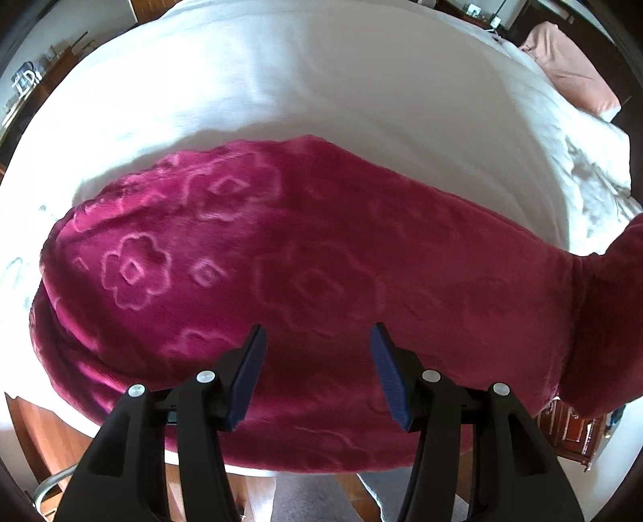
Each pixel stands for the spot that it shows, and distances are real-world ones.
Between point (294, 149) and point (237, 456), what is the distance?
0.829 feet

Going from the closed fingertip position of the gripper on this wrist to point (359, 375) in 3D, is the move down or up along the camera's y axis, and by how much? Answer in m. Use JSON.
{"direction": "down", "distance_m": 0.048}

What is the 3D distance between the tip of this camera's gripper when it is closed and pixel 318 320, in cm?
4.6

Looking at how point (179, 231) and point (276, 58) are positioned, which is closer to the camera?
point (179, 231)

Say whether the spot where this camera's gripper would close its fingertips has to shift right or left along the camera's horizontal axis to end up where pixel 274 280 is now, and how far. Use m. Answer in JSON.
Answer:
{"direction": "left", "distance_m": 0.032}

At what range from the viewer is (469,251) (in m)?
0.192

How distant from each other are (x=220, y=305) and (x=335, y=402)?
11.3 centimetres

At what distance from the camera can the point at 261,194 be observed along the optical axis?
18.7cm

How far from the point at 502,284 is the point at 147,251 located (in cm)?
32.5

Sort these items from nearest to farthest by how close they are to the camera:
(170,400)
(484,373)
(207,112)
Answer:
1. (170,400)
2. (484,373)
3. (207,112)

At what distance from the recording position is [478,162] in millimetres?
222

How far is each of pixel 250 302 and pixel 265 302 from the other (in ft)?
0.037

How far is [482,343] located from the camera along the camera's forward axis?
17.9cm

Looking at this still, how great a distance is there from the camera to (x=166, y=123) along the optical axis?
0.717 feet

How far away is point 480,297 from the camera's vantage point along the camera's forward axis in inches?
7.30

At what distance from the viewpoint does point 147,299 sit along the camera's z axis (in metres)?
0.170

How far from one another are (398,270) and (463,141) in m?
0.188

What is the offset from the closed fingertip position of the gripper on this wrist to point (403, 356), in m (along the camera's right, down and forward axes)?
(0.033, 0.001, -0.042)

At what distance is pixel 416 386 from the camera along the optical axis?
73 millimetres

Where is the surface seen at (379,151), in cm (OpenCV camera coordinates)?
(5.8, -11.0, 21.6)

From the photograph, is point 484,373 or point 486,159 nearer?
point 484,373

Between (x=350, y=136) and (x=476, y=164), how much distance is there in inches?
5.72

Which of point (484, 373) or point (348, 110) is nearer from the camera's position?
point (484, 373)

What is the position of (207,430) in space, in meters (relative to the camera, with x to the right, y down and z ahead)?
(-0.029, 0.043, 0.050)

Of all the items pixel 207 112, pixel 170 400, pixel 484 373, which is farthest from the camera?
pixel 207 112

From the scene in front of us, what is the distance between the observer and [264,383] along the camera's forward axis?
164mm

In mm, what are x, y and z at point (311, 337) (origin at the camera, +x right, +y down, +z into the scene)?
(-6, 52, 174)
